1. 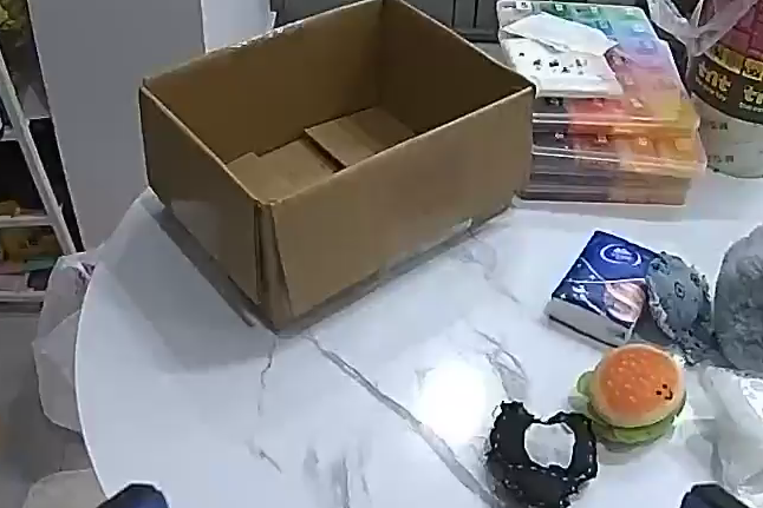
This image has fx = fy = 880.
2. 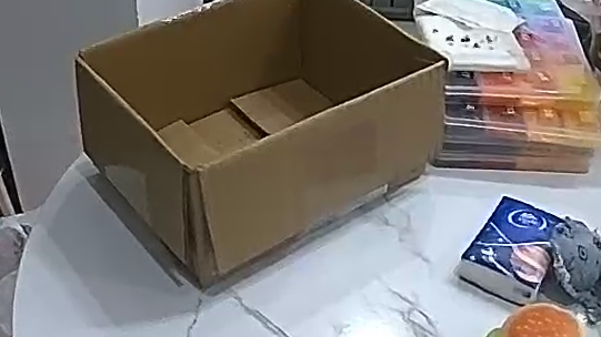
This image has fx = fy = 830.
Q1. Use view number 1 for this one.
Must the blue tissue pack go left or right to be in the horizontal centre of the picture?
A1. left

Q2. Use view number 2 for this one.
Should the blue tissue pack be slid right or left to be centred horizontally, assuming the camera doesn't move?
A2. left

